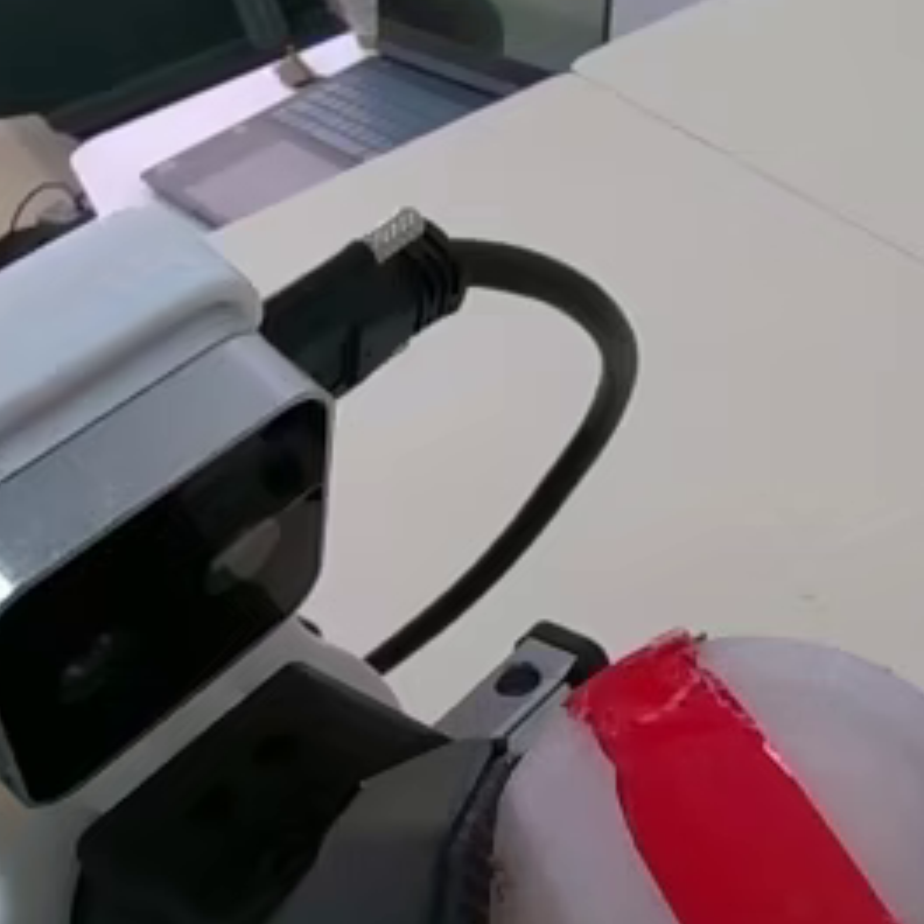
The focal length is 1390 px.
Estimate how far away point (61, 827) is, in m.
0.159
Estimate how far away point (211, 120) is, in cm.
113.0
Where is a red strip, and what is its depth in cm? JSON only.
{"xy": [782, 915], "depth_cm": 8.2}
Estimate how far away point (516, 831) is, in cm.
8.9
